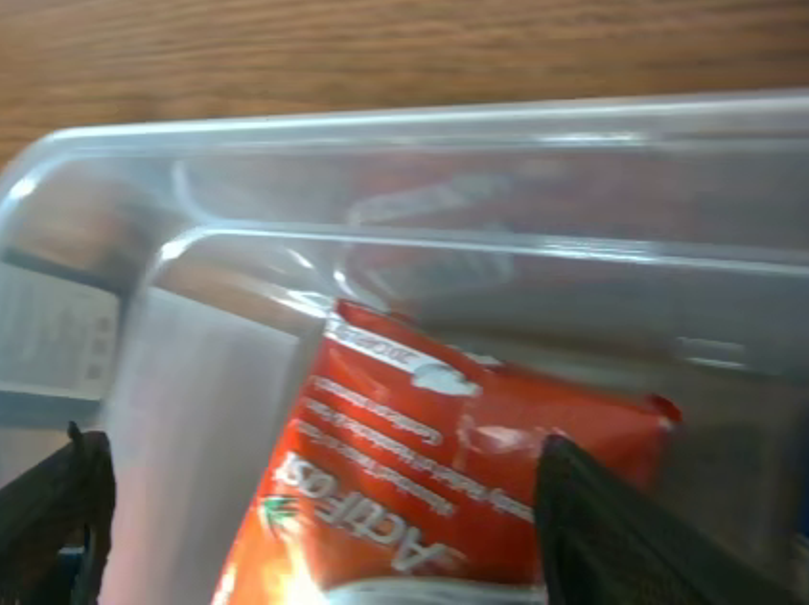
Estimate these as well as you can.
(1) Left/right offset of the packet at <392, 512> with respect to the end effector (centimeters)?
Solution: 1.2 cm to the right.
(2) Looking at the wrist feed, should the fingers be moved up or down to point at the packet at <392, 512>?
Solution: Down.
